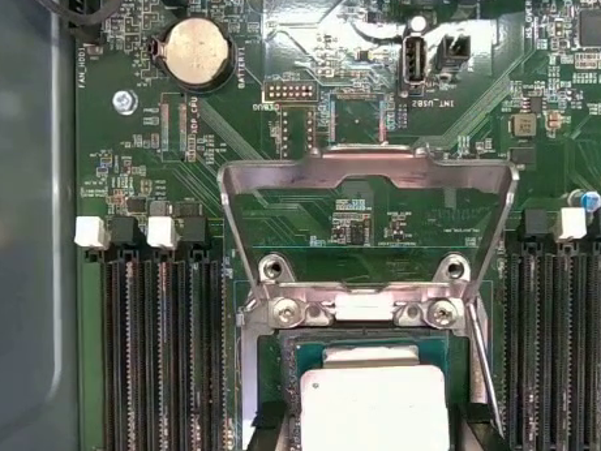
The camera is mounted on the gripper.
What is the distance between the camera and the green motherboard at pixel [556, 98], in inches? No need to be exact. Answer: around 6in
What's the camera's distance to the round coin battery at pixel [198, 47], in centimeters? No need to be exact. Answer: around 16cm
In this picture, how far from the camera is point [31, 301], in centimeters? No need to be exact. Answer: around 15cm
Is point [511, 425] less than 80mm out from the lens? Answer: no
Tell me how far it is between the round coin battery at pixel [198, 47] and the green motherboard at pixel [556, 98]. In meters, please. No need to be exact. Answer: around 0.11m
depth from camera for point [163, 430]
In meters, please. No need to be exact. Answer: around 0.17m
